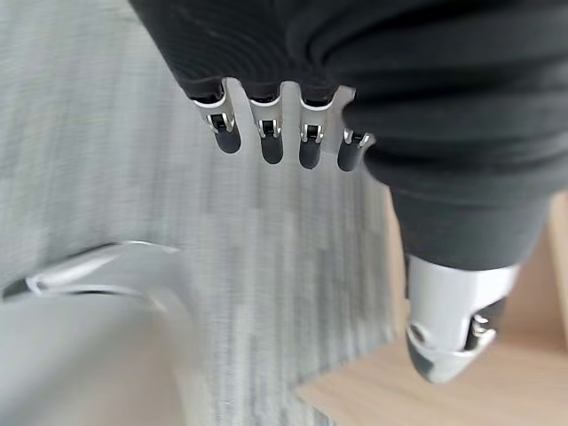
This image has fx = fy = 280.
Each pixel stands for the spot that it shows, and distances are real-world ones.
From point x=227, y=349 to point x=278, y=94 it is 595 millimetres.
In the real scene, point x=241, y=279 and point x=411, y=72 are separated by 638 millimetres, point to point.
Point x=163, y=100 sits 637 millimetres from the camera.
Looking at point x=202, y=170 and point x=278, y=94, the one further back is point x=202, y=170.
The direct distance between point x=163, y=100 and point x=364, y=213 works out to 627 millimetres.
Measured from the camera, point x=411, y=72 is 50 millimetres away.
